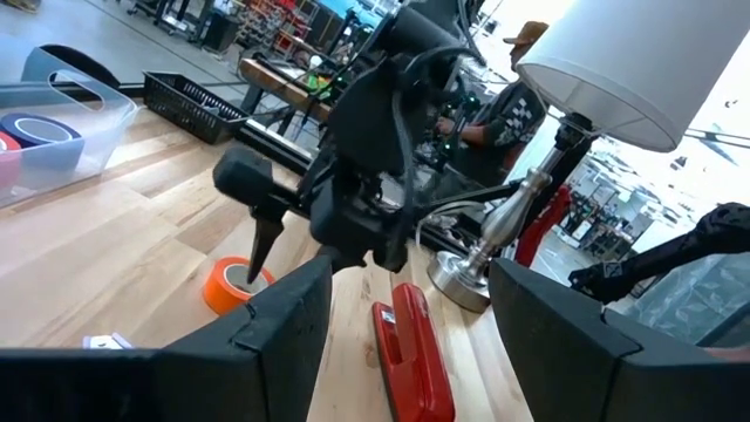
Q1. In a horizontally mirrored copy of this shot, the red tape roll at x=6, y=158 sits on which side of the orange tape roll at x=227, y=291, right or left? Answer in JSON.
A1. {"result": "right"}

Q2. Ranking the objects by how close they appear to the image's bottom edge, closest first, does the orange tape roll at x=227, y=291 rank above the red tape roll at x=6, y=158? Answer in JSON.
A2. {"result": "yes"}

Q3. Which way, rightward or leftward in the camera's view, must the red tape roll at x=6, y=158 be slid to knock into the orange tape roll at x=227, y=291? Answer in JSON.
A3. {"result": "rightward"}

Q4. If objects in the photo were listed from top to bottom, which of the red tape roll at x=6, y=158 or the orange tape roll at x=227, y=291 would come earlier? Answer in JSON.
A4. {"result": "the red tape roll"}

